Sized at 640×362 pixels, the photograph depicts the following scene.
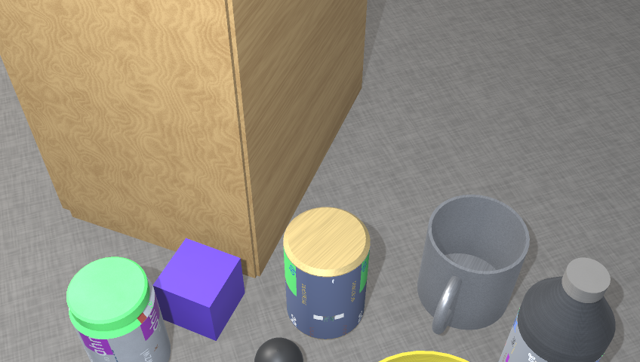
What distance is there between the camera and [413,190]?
78.7 cm

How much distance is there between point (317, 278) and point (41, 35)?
0.293 metres

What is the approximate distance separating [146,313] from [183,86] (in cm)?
18.3

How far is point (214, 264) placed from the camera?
649 mm

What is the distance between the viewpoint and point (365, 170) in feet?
2.646

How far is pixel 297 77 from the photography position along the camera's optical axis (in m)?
0.647

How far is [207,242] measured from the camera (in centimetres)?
69.3

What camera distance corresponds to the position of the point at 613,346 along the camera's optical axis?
0.660 metres

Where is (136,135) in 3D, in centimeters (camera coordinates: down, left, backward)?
(-3.9, 15.7, -61.3)

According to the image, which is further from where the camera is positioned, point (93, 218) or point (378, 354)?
point (93, 218)

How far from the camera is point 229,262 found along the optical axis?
651mm

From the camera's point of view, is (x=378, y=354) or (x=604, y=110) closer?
(x=378, y=354)

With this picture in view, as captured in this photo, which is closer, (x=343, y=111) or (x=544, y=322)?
(x=544, y=322)

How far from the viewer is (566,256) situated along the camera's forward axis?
2.387ft

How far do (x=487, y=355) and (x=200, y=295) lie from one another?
0.873 feet

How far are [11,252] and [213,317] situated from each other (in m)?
0.243

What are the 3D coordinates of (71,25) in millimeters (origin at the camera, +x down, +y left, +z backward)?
(-118, 189, -544)
